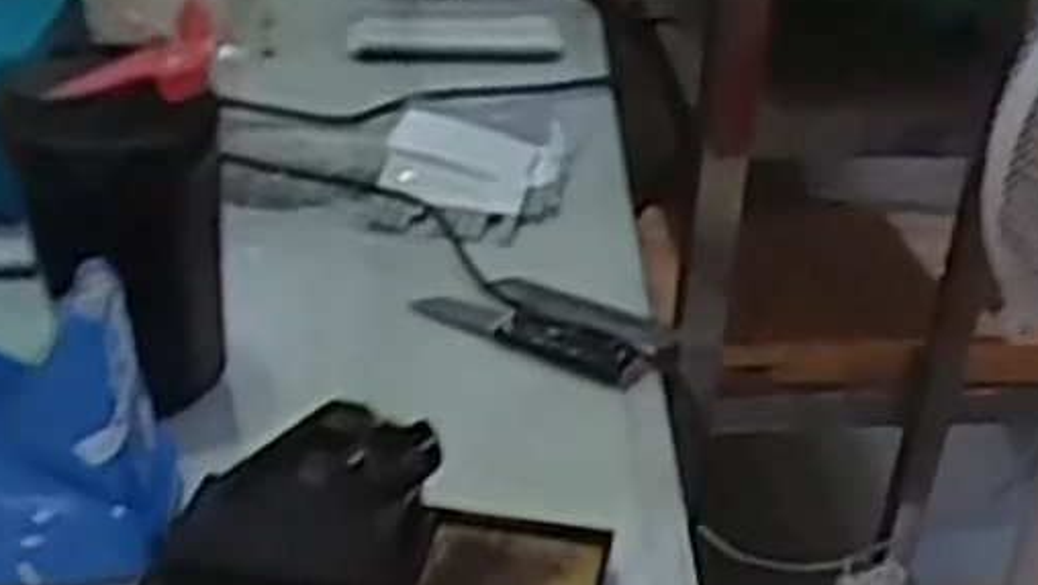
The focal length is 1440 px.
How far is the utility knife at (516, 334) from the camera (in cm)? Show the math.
Edge pixels: (424, 297), (639, 377)
Physical size across the line of sight ≈ 10.6 cm
Size in the image = √((639 - 424)² + (377 - 297)²) = 229 px
Distance from the camera = focal length · physical size / size in the image = 1440 · 10.6 / 229 = 66.7 cm
